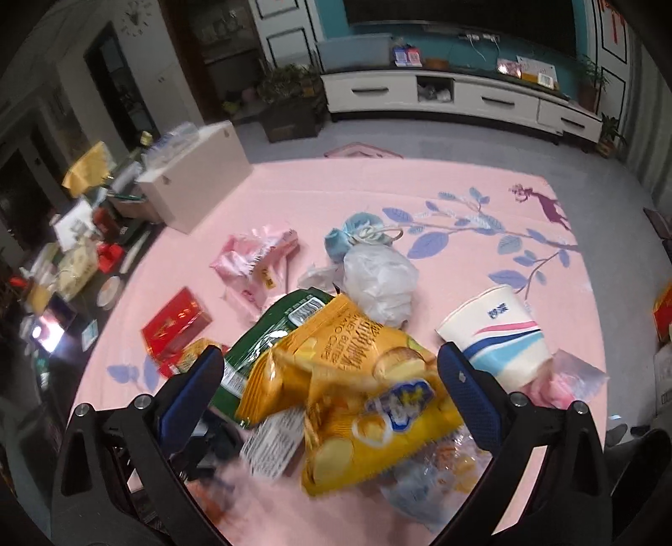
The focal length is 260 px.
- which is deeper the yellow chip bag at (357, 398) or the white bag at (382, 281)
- The white bag is more distant.
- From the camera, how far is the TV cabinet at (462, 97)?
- Its depth is about 116.8cm.
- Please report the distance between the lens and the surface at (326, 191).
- Somewhere near 37.0cm.
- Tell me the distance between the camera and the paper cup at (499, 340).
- It's about 15.7cm away.
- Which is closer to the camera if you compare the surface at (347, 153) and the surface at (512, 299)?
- The surface at (512, 299).
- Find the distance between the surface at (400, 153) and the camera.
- That's 119.0cm.
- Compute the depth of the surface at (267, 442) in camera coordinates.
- It's 15.1cm away.
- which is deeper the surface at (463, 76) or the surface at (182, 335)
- The surface at (463, 76) sits farther back.
